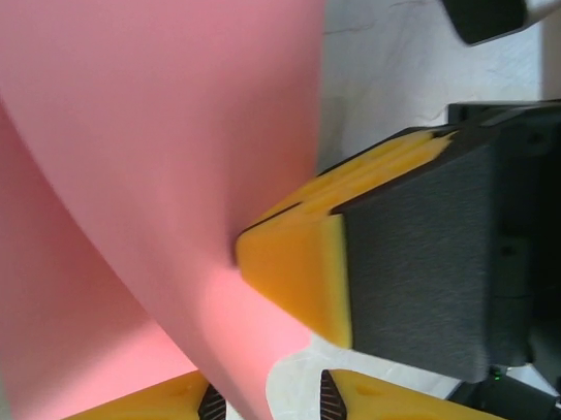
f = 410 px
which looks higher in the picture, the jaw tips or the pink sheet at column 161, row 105 the pink sheet at column 161, row 105
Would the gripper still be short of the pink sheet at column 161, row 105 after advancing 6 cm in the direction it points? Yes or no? no
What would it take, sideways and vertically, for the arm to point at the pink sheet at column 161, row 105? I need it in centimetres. left 2.6 cm, then up 5.9 cm
